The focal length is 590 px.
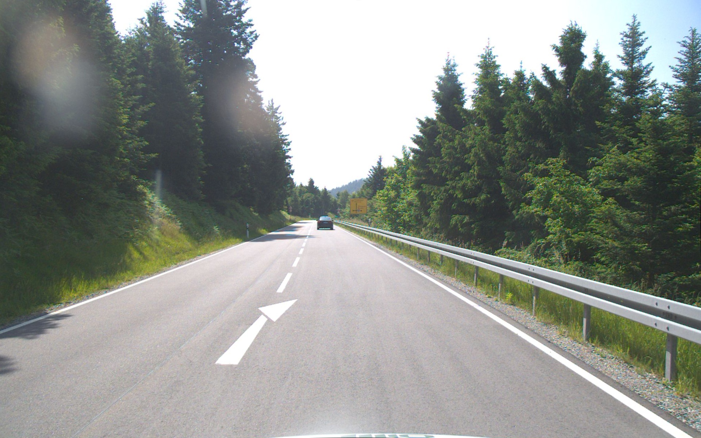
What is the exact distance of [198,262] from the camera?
20.2 metres

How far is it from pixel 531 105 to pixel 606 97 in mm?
4046

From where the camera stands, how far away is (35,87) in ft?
45.6

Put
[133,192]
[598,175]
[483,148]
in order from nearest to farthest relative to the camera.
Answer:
1. [598,175]
2. [133,192]
3. [483,148]

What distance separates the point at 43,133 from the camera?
15.4m

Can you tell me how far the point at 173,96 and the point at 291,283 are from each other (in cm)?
3117

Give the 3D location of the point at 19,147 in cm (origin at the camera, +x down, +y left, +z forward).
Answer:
(-155, 799, 1398)

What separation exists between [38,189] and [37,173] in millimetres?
1349

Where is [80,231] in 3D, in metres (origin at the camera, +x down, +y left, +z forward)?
(0.50, 9.05, 19.31)

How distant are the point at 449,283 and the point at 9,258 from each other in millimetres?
10183

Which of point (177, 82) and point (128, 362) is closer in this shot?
point (128, 362)

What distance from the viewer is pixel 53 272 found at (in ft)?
47.2

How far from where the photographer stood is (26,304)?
1072cm

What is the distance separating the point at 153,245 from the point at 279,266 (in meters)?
8.86

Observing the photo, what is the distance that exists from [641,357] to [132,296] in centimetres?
943

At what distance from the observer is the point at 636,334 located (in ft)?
21.7

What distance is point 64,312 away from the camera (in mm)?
10049

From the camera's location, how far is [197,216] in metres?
38.6

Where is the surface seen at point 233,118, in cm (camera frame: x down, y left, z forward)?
(-943, 1248, 5999)

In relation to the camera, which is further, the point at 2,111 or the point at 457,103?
the point at 457,103

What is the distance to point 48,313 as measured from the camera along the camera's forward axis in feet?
32.8

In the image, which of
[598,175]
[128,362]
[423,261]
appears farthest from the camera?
[598,175]

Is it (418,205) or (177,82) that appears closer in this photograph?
(177,82)
